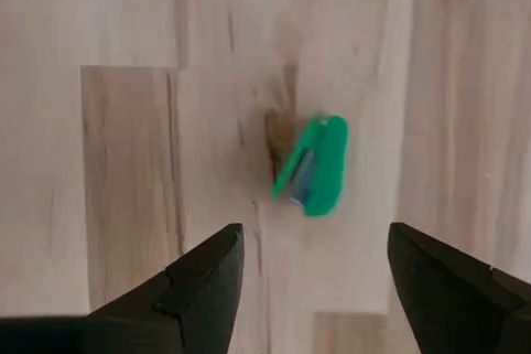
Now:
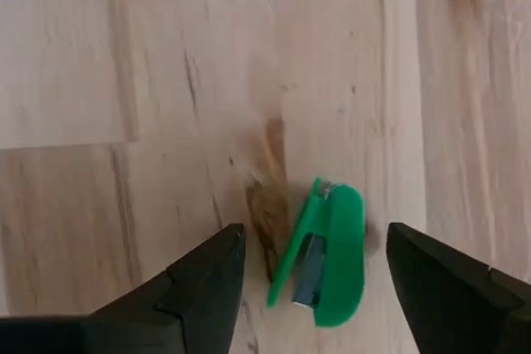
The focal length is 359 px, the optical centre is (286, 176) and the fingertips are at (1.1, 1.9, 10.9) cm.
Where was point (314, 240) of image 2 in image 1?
[308, 153]
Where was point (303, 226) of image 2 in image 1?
[302, 145]
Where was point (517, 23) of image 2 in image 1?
[495, 4]
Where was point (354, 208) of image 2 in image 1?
[342, 135]
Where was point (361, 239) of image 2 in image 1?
[345, 156]
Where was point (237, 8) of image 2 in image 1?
out of view
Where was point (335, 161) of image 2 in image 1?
[334, 100]
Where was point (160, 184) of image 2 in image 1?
[200, 107]
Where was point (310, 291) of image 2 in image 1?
[303, 190]
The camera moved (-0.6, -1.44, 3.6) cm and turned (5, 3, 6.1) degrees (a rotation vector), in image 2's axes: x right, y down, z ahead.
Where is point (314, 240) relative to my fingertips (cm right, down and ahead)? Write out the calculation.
Match in image 1: (308, 153)
Lens distortion: small
With the camera's turn undone = (308, 153) rotated by (-5, -3, -6.1) degrees = (288, 183)
Shift in y = 183 - 240 = -57 px
Pixels from centre = 183 - 176 = 7 px
Depth = (focal length × move down - pixels from centre × move ahead) / shift = (359 × (-1.44) - 7 × 3.6) / (-57) = (-516.96 - 25.2) / (-57) = -542.16 / (-57) = 9.5 cm
Right of the camera = (x - centre x) × depth / focal length = (314 - 286) × 9.5 / 359 = 0.7 cm
Down from the camera = (y - centre y) × depth / focal length = (240 - 176) × 9.5 / 359 = 1.7 cm
Offset = (right, down, depth) - fingertips = (0.7, 1.7, 9.5) - (1.1, 1.9, 10.9) = (-0.4, -0.2, -1.4) cm
Between the fingers? yes
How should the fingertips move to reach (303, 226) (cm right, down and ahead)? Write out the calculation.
Match in image 1: (302, 145)
Lens distortion: small
With the camera's turn undone = (302, 145) rotated by (-5, -3, -6.1) degrees = (281, 176)
Shift in y = 176 - 226 = -50 px
Pixels from centre = 176 - 176 = 0 px
Depth = (focal length × move down - pixels from centre × move ahead) / shift = (359 × (-1.44) - 0 × 3.6) / (-50) = (-516.96 - 0) / (-50) = -516.96 / (-50) = 10.3 cm
Right of the camera = (x - centre x) × depth / focal length = (303 - 286) × 10.3 / 359 = 0.5 cm
Down from the camera = (y - centre y) × depth / focal length = (226 - 176) × 10.3 / 359 = 1.4 cm
Offset = (right, down, depth) - fingertips = (0.5, 1.4, 10.3) - (1.1, 1.9, 10.9) = (-0.6, -0.5, -0.6) cm
Between the fingers? yes
